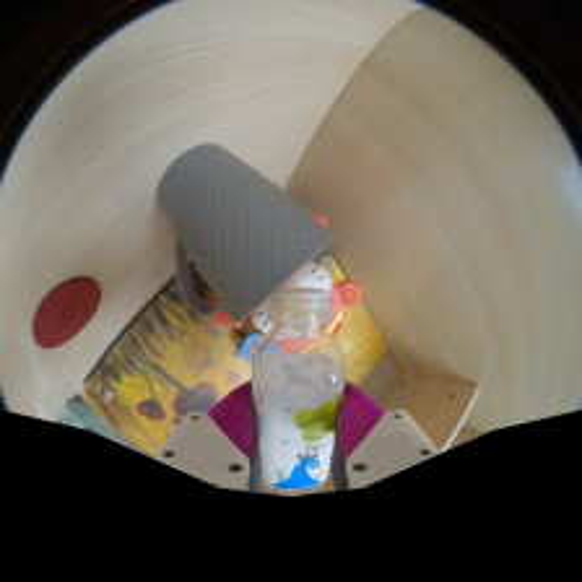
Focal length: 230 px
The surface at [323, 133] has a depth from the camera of 22.4 centimetres.
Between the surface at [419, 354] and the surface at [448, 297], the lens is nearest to the surface at [448, 297].
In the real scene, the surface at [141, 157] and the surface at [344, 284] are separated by 27.5 centimetres, point to point.
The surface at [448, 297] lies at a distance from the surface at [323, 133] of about 26.6 centimetres.
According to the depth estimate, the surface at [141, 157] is 8.7 centimetres from the camera.
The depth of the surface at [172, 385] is 28.6 centimetres.
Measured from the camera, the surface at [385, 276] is 33.3 centimetres away.
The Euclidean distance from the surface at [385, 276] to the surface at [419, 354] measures 19.9 centimetres.
